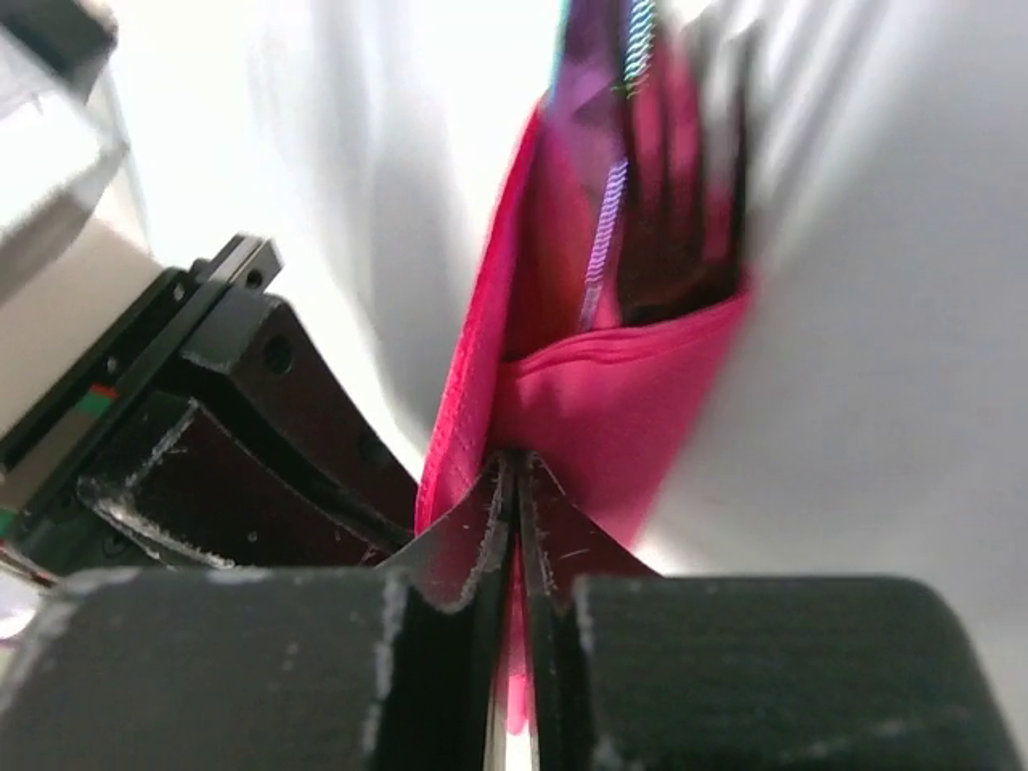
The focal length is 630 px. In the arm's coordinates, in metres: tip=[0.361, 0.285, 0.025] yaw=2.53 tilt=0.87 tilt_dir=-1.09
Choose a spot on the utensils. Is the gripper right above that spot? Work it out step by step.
Utensils: pixel (607, 224)
Where the gripper would land: (538, 447)
Offset right in the image ≈ 0.023 m
Offset up in the image ≈ 0.061 m
Image right, in the arm's axes = (cos(yaw), sin(yaw)) = (cos(2.53), sin(2.53)) = (-0.819, 0.574)
Image up, in the arm's axes = (-sin(yaw), cos(yaw)) = (-0.574, -0.819)
Move = offset right * image right + offset up * image up = 0.023 * (-0.819, 0.574) + 0.061 * (-0.574, -0.819) = (-0.054, -0.037) m
Goal = tip + move = (0.361, 0.285) + (-0.054, -0.037) = (0.307, 0.248) m
Length of the move = sqrt((-0.054)^2 + (-0.037)^2) = 0.065 m
Lined up (within 0.02 m)? 0.065 >= 0.02, so no
